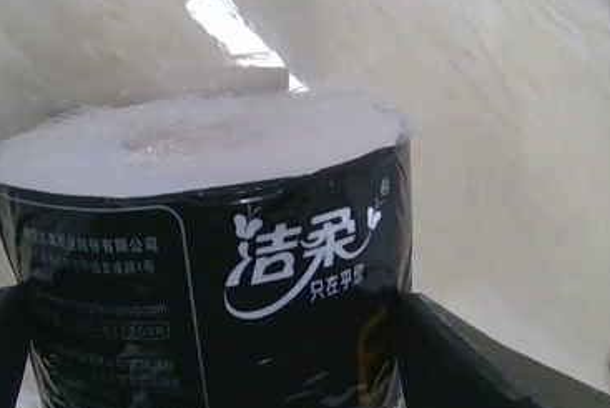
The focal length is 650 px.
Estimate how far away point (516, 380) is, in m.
0.092
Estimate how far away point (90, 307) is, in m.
0.117
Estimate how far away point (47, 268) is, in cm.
12.0
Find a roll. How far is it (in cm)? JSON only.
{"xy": [208, 250], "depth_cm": 11.0}
